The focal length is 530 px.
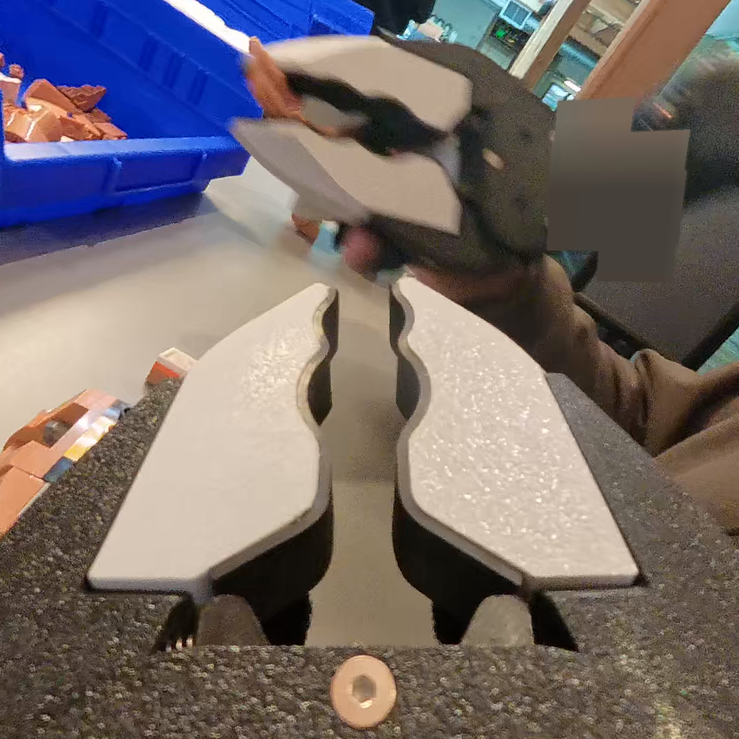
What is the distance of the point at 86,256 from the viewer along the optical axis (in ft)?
0.91

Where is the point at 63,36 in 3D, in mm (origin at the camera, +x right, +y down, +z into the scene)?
(-236, -257, 390)

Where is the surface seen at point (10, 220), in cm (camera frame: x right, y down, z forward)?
(-17.6, -7.4, 25.6)

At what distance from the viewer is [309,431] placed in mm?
85

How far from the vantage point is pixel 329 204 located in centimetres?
19.9

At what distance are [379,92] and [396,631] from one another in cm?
20.6

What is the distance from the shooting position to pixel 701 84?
0.541 feet

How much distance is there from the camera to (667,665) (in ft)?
0.19

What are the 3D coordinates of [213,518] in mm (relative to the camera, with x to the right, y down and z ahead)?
(-20, 19, 72)

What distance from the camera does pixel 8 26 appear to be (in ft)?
1.30

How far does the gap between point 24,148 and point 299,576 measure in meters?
0.24

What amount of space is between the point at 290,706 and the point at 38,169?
10.11 inches

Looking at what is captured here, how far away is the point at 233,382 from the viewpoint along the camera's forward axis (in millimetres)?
94

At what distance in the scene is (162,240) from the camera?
12.83 inches

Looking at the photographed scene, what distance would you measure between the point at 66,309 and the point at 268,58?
0.481 feet

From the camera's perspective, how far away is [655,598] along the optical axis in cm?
6.4
